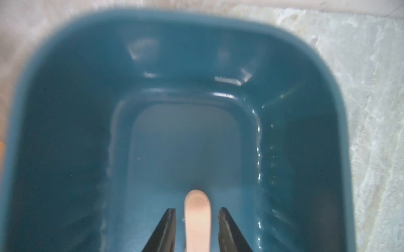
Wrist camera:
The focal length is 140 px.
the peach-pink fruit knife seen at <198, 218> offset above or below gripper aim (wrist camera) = down: 2.1 centimeters
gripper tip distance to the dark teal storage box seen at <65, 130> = 9.5 centimeters
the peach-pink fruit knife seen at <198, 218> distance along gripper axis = 1.1 centimeters
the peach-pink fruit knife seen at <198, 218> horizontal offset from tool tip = right: 0.1 centimeters
